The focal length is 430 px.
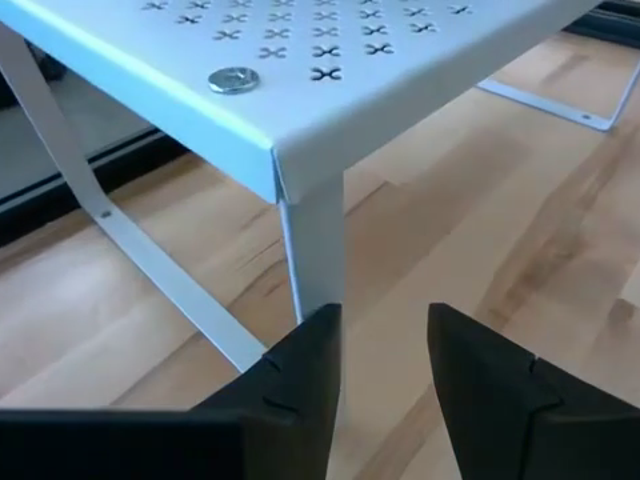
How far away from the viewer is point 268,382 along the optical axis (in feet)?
0.217

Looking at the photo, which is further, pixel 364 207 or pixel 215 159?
pixel 364 207

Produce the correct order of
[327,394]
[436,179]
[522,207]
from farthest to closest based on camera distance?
[436,179], [522,207], [327,394]

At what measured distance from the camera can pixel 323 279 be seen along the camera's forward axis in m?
0.096

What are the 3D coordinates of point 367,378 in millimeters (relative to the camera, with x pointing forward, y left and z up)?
(181, -20, -58)

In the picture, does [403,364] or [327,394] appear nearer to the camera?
[327,394]

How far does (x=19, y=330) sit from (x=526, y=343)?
236mm

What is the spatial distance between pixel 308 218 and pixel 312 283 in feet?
0.060

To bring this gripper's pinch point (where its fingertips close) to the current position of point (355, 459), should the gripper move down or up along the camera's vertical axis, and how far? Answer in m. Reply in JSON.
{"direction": "down", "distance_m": 0.061}

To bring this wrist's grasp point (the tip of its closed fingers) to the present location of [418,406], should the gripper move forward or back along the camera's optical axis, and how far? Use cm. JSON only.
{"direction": "forward", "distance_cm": 6.2}

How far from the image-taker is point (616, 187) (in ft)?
0.845

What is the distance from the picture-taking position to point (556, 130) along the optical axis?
1.005ft

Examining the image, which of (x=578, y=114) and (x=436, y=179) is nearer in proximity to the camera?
(x=436, y=179)

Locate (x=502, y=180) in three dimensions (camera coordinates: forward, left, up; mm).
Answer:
(269, -117, 38)

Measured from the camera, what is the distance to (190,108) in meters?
0.079

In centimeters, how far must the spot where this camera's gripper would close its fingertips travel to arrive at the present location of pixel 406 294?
10.6

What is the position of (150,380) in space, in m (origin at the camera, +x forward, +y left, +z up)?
(0.188, 0.072, -0.060)

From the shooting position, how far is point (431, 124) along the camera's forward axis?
1.054ft

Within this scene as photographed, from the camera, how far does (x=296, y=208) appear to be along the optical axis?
78mm

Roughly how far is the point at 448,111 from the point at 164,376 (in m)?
0.273

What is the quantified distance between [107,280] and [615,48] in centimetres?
47.6

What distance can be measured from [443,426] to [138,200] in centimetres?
21.9

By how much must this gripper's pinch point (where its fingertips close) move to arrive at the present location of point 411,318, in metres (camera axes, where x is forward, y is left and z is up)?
(0.092, -0.026, -0.017)

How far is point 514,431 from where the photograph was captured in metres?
0.063

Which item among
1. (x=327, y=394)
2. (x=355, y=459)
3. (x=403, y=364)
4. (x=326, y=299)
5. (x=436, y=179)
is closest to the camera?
(x=327, y=394)

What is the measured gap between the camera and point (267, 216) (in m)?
0.258

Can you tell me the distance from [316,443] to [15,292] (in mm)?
222
